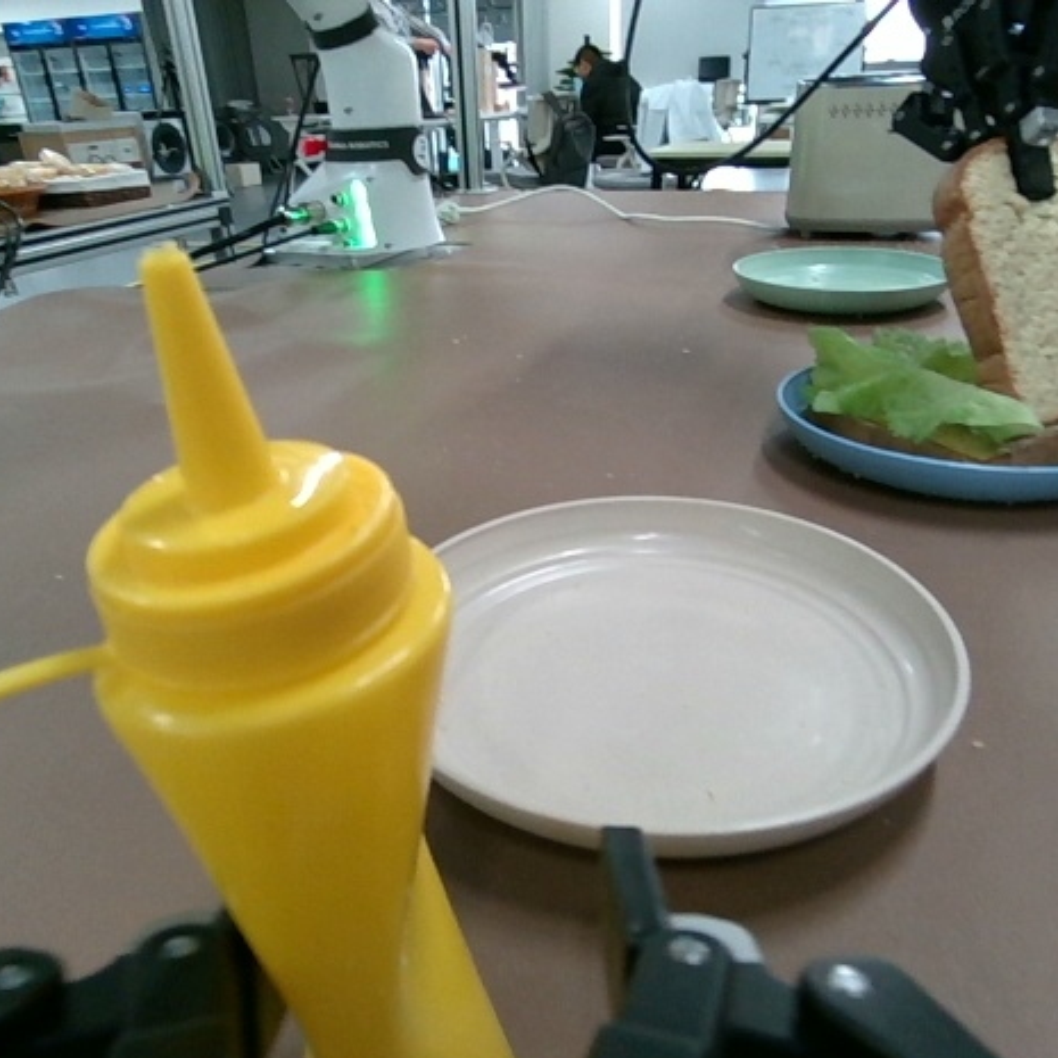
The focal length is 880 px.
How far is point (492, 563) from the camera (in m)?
0.365
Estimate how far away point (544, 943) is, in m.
0.220
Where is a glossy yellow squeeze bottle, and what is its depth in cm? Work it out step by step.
Pixel: (271, 601)
Edges: (100, 703), (442, 654)
Span in pixels = √((442 - 100)² + (703 - 654)²) = 345 px
Real span ≈ 3.4 cm
Depth = focal length · real span / span in pixels = 880 · 3.4 / 345 = 8.7 cm
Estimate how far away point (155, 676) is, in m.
0.081
